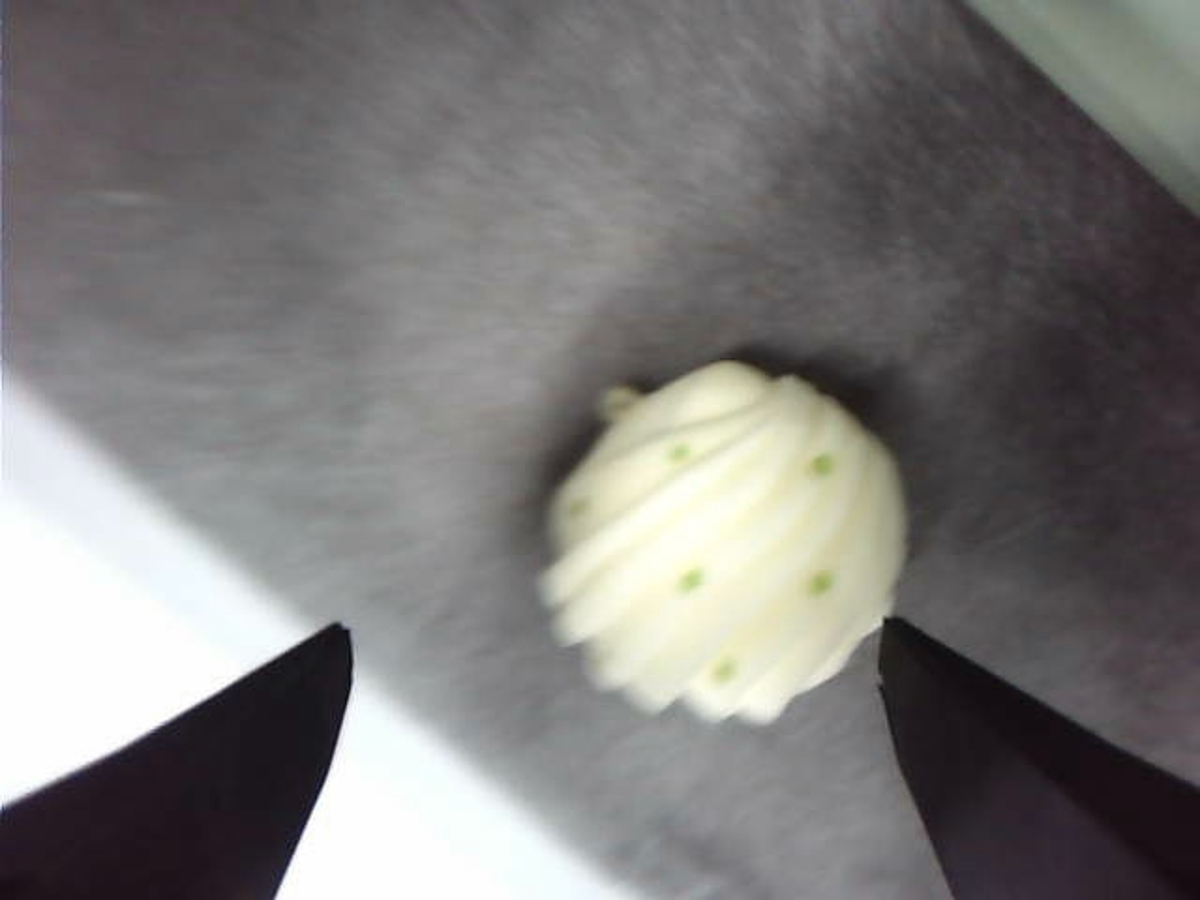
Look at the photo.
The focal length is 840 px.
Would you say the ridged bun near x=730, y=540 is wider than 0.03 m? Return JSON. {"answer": true}
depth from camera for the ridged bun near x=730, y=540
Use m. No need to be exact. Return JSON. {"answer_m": 0.12}
